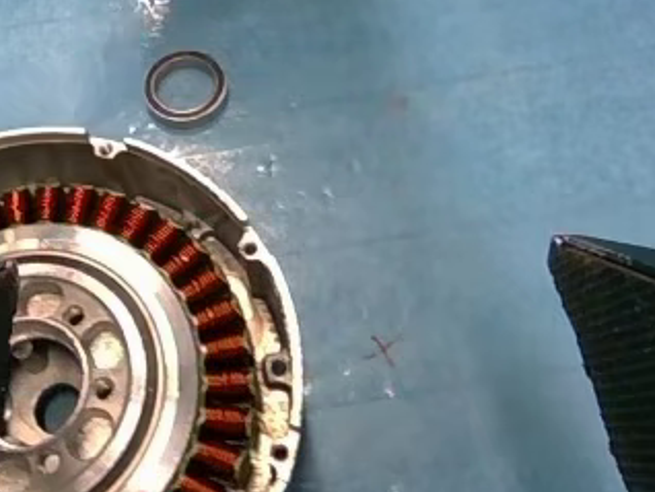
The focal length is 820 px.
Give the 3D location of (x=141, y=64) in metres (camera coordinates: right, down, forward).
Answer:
(-0.047, -0.047, 0.203)

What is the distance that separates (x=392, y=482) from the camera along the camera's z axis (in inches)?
6.56

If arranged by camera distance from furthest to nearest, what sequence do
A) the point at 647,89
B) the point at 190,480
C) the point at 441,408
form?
1. the point at 647,89
2. the point at 441,408
3. the point at 190,480

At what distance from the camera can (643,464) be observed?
9.6cm

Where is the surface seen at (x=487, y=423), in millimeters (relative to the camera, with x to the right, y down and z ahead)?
(31, 35, 173)

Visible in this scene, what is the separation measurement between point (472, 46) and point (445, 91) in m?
0.016

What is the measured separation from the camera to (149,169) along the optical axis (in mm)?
147

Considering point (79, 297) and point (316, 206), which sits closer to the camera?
point (79, 297)

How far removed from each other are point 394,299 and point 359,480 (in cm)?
3.9

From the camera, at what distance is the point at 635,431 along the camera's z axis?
97 mm

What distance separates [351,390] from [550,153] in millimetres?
76

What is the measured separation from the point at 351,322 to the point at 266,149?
0.154ft

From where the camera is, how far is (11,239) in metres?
0.144

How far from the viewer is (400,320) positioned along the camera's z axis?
0.595 feet

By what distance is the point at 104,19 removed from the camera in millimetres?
206

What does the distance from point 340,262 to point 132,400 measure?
0.065 metres

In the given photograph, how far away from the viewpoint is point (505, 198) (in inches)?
7.73

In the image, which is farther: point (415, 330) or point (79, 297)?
point (415, 330)

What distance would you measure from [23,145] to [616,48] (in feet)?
0.491

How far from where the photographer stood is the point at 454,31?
8.36 inches

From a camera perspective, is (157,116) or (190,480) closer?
(190,480)

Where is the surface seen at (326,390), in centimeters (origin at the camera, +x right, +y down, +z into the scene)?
(-0.1, 2.9, 17.3)

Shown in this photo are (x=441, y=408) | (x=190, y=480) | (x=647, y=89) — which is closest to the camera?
(x=190, y=480)
